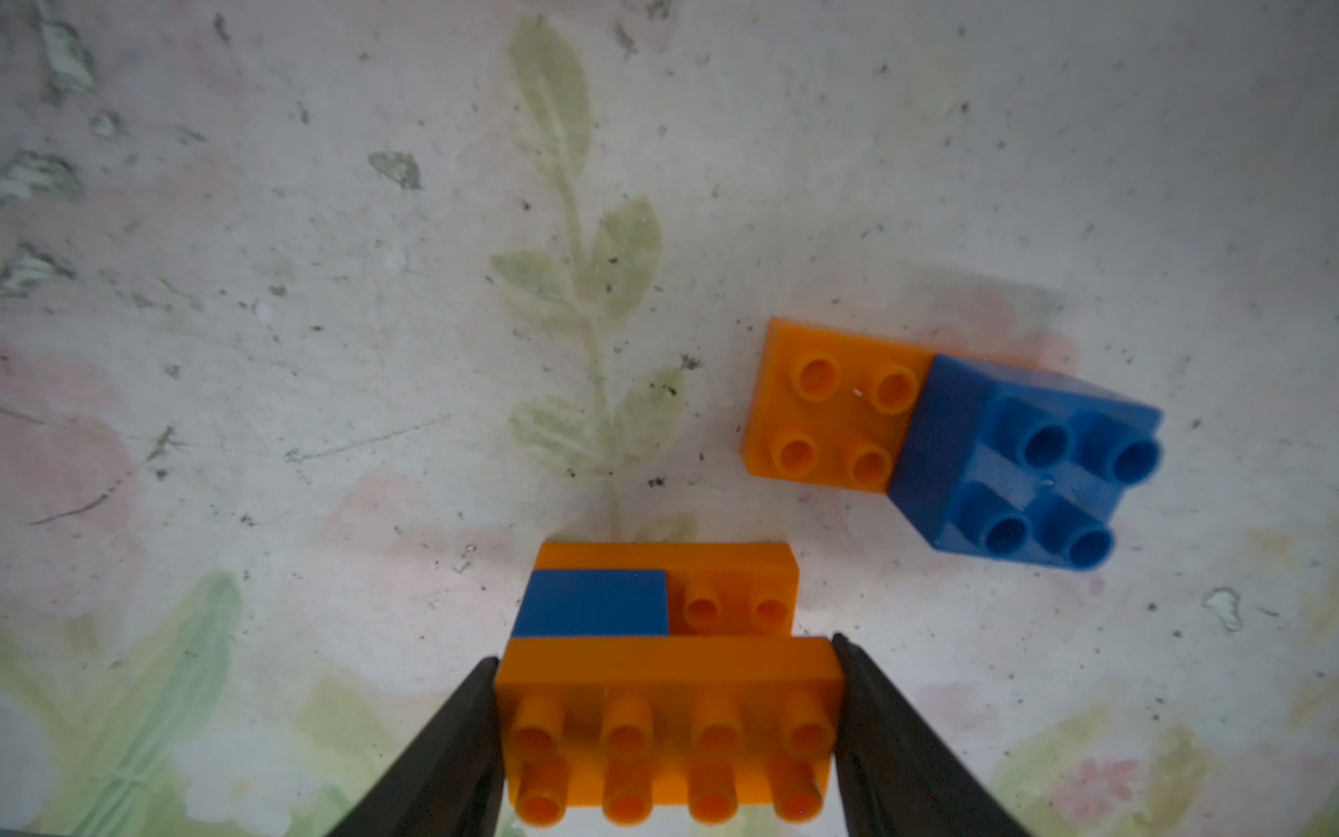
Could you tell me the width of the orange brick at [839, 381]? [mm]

33

